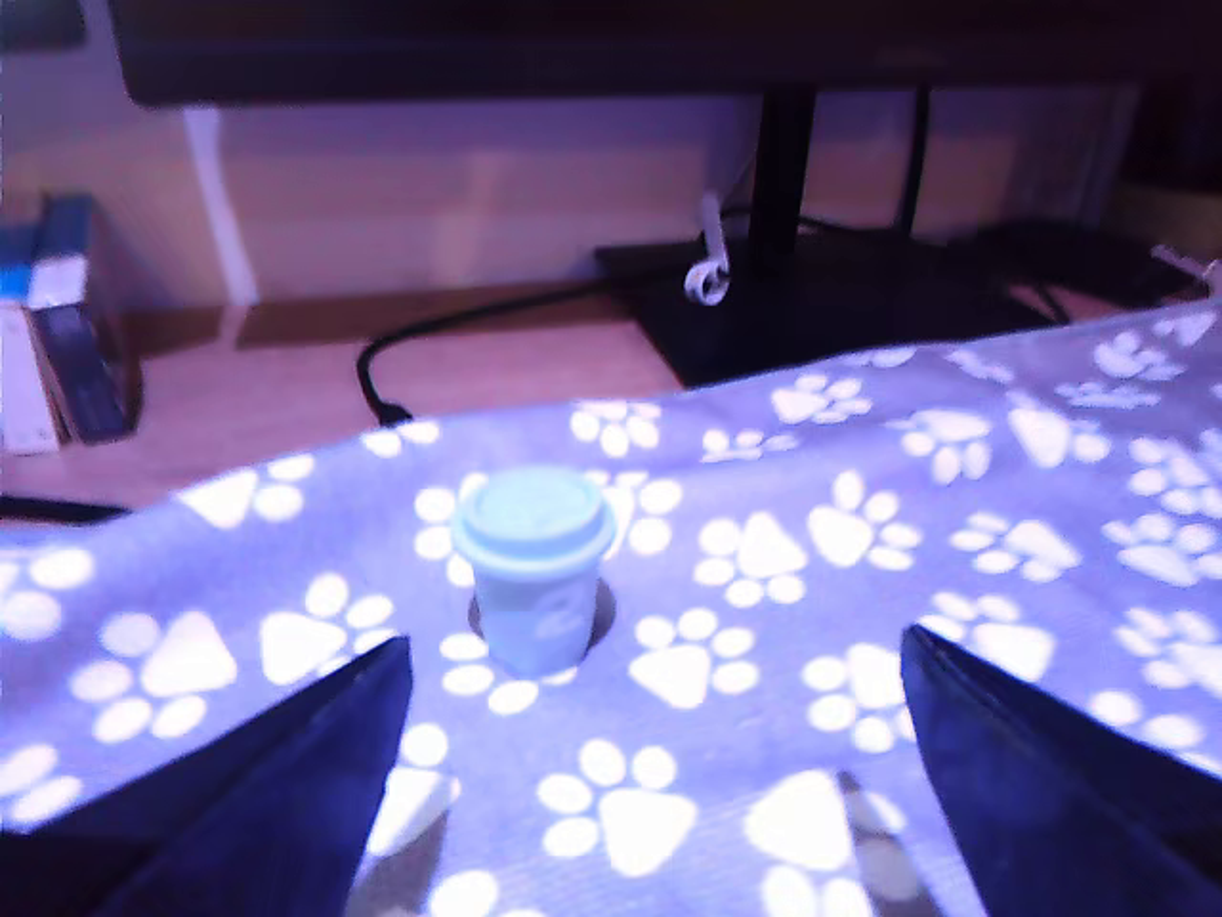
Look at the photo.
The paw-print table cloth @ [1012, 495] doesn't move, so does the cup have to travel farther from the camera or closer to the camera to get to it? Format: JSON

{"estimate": "farther"}

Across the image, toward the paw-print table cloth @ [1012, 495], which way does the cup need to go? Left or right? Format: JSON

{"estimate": "right"}

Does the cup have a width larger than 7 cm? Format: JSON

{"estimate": false}

